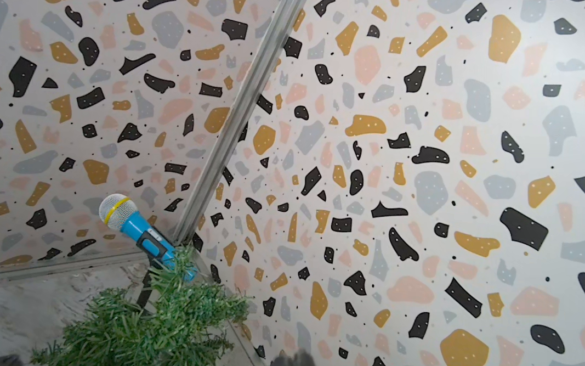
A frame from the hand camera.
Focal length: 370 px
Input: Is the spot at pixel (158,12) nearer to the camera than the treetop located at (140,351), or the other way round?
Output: The treetop located at (140,351)
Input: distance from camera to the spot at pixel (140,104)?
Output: Roughly 674 millimeters
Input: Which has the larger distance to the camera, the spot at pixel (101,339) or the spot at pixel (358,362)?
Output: The spot at pixel (358,362)
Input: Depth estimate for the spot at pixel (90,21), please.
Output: Roughly 544 millimeters
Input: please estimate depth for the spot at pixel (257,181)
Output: Roughly 800 millimeters
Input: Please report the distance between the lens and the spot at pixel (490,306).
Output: Roughly 519 millimeters
